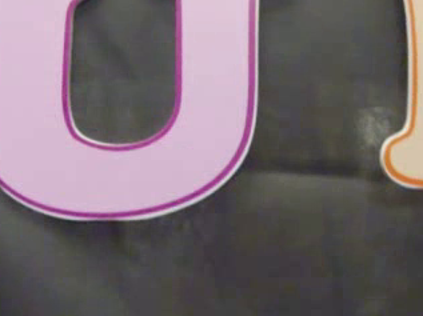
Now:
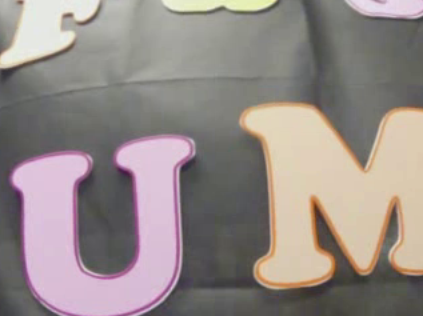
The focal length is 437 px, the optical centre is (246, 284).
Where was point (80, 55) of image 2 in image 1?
out of view
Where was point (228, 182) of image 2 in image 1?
[339, 18]
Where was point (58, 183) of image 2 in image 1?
[42, 6]
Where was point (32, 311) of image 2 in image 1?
out of view
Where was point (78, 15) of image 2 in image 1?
out of view
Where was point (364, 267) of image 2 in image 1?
out of view
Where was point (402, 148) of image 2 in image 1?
out of view
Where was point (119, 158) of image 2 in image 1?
out of view
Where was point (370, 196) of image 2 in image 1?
out of view
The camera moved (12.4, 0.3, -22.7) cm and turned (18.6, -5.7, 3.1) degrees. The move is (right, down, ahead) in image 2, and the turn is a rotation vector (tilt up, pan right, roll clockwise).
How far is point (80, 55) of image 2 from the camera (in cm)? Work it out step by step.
Match in image 1: out of view, so can't triangulate
Estimated depth ~ 63.6 cm
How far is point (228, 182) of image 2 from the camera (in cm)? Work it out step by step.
Match in image 1: (339, 18)
Lens distortion: too large to triangulate
Estimated depth ~ 58.4 cm
